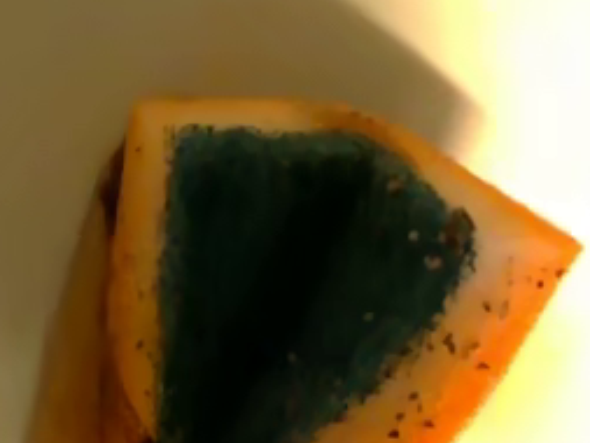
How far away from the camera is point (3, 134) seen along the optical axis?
0.09 metres

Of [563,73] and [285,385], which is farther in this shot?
[563,73]

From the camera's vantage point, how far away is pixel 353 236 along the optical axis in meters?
0.09

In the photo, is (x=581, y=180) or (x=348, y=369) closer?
(x=348, y=369)

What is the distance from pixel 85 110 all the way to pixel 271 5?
28mm

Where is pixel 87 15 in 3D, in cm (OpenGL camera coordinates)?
(-2.6, 2.6, -9.1)

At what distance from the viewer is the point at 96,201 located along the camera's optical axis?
0.09m

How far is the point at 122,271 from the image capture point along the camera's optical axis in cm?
8.8

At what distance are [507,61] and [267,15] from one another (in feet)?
0.11

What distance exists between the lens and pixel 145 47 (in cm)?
9.4

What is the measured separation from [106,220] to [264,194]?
0.84 inches

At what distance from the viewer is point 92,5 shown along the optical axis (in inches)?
3.60

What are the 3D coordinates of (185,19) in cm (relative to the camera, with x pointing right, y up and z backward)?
(-1.4, 2.6, -9.5)

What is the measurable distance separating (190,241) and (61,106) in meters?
0.03

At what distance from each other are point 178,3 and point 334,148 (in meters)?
0.03

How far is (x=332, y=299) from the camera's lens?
3.42 inches

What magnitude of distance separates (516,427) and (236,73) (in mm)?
68

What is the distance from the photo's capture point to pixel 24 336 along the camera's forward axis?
3.71 inches

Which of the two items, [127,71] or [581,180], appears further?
[581,180]

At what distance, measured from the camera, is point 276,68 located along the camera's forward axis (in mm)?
99

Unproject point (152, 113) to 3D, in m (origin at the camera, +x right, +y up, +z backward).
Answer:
(-0.017, 0.013, -0.090)
